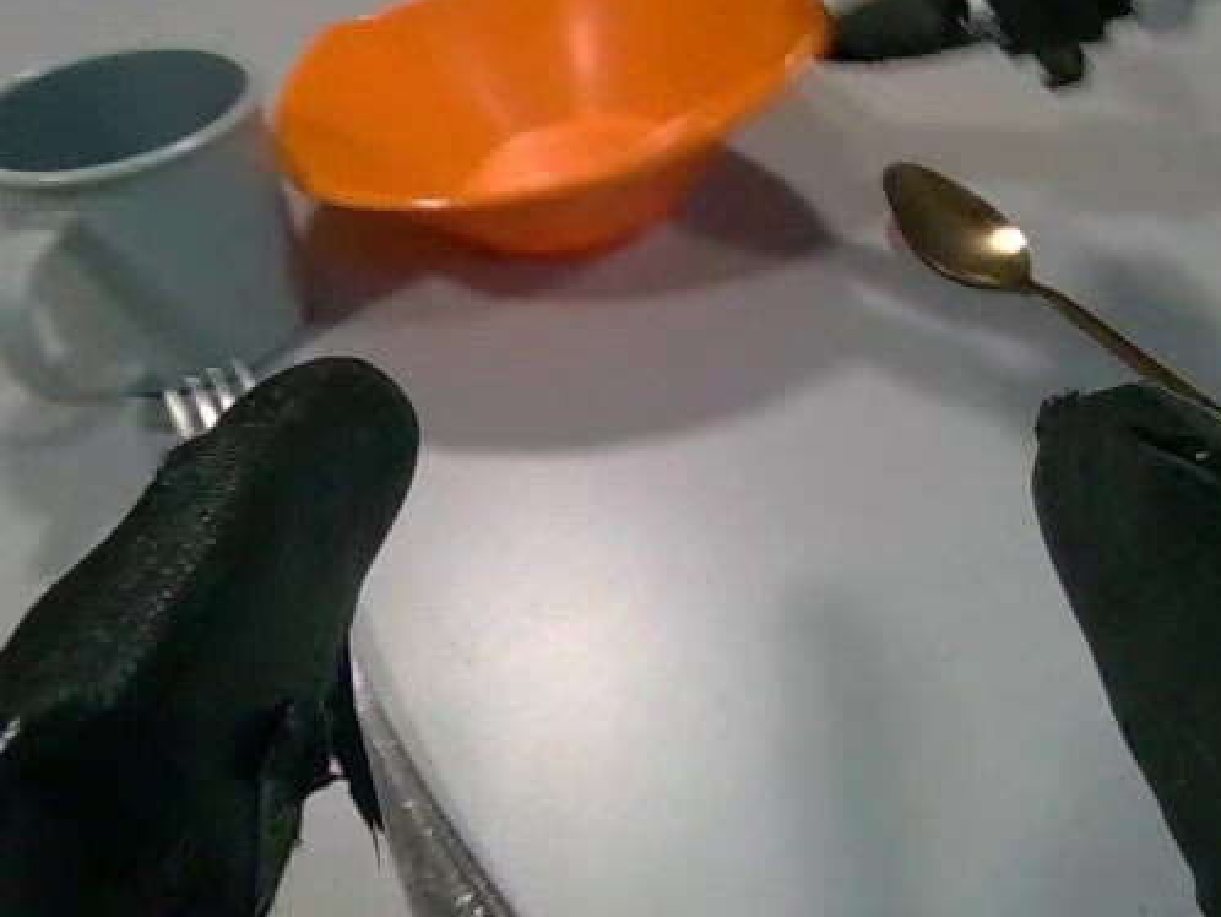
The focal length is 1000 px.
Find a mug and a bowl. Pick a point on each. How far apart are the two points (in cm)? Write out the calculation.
Mug: at (145, 268), depth ≈ 26.7 cm
Bowl: at (538, 109), depth ≈ 39.0 cm
Offset across the image ≈ 11.7 cm
Depth offset = 39.0 - 26.7 = 12.3 cm
Total distance = sqrt(offset across the image^2 + depth offset^2) = sqrt(11.7^2 + 12.3^2) = 17.0 cm
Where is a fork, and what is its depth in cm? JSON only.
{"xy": [194, 403], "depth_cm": 28.9}
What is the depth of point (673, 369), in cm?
29.8
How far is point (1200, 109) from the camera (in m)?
0.400
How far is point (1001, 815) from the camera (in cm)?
19.6
